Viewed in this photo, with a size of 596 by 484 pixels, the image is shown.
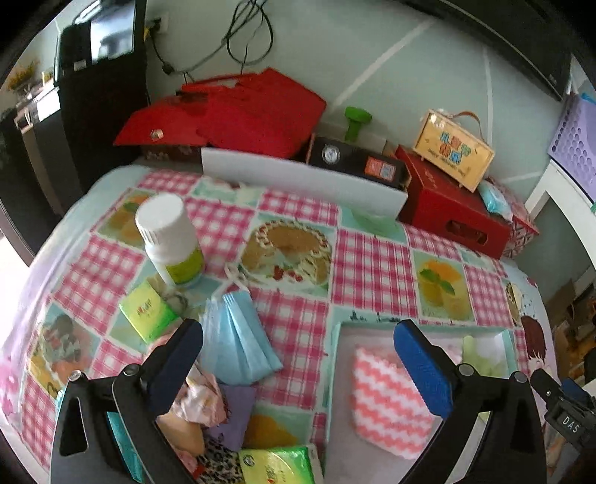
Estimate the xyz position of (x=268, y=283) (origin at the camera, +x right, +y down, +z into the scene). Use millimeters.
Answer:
(-34, 47, 259)

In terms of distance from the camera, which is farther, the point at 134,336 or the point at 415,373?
the point at 134,336

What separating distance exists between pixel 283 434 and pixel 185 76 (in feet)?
2.798

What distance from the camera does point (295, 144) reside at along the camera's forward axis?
37.1 centimetres

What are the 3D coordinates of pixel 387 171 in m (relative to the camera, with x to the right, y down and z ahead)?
(0.161, -0.130, 0.380)

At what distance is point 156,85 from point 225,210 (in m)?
0.648

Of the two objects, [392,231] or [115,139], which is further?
[115,139]

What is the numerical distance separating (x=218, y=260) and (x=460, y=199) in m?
0.507

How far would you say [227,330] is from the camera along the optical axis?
0.193 meters

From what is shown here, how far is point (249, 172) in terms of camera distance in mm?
406

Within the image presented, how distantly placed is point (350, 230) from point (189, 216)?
0.237m

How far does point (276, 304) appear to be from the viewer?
243 millimetres

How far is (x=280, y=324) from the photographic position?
228 mm

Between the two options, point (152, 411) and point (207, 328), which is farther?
point (207, 328)

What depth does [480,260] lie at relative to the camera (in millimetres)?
351

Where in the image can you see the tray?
(337, 358)

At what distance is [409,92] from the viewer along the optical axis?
1.559 ft

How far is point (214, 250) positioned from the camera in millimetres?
278

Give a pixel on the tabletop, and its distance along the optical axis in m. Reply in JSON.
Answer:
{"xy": [369, 268], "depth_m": 0.294}
